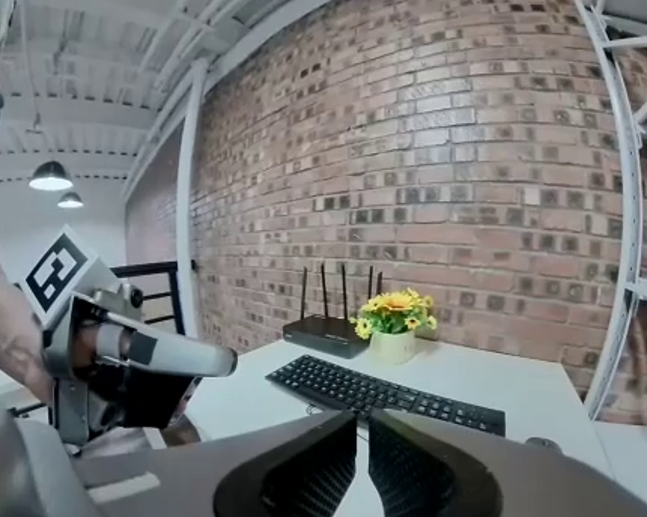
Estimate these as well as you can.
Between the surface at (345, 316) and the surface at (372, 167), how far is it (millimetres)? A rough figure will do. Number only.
520
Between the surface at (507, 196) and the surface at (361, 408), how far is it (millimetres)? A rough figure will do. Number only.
631
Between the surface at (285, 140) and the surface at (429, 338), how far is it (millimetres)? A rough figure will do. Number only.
1047
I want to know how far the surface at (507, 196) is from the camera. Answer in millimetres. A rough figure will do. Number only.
491
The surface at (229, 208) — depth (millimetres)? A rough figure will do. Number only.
1380
